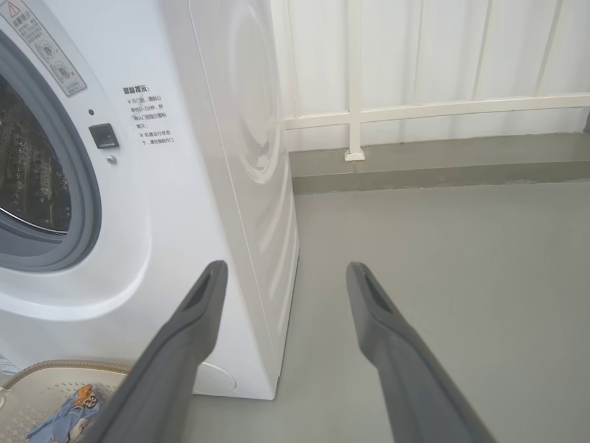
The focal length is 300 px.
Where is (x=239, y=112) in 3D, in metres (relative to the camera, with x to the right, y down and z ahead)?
(-0.064, -0.124, 0.338)

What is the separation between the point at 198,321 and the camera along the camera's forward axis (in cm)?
7.6

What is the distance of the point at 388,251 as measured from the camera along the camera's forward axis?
770mm

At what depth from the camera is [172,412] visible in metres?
0.058

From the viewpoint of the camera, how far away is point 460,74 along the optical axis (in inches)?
37.71

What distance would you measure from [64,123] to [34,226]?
0.824ft

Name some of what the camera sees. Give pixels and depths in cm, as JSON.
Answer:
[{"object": "low kerb", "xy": [469, 166], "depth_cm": 96.1}, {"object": "white railing", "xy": [469, 105], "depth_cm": 98.0}]

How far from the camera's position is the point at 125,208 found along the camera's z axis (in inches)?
11.97

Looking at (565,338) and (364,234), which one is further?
(364,234)

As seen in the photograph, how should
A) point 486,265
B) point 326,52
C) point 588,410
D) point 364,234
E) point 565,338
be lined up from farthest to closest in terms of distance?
point 326,52
point 364,234
point 486,265
point 565,338
point 588,410

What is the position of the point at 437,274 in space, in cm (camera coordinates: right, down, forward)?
(31.7, 12.0, 68.8)

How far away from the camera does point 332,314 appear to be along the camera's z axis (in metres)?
0.627

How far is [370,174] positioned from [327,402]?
722 millimetres

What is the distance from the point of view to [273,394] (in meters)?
0.460

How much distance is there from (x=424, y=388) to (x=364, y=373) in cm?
51.5

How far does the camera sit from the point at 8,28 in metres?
0.215

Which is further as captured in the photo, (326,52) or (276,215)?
(326,52)

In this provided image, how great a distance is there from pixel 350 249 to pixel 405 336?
2.401 ft
